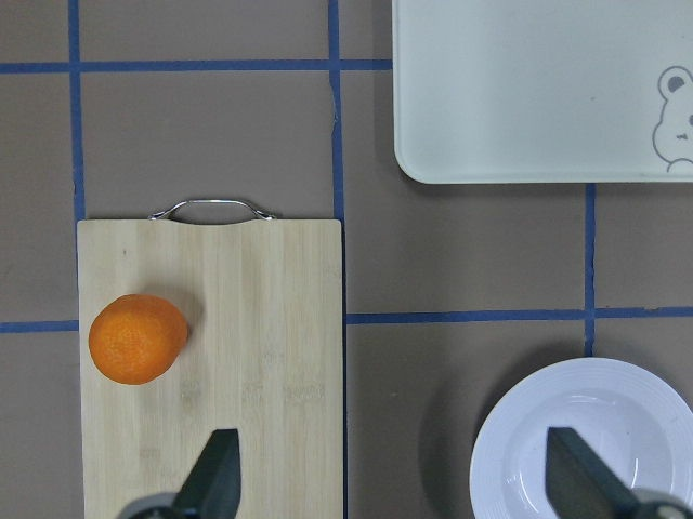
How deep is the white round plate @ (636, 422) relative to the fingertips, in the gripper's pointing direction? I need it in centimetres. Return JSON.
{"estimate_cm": 30.8}
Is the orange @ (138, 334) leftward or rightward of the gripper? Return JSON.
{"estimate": "left"}
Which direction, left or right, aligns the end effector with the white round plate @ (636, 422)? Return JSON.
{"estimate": "right"}
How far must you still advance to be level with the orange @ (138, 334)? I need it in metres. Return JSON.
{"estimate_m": 0.236}
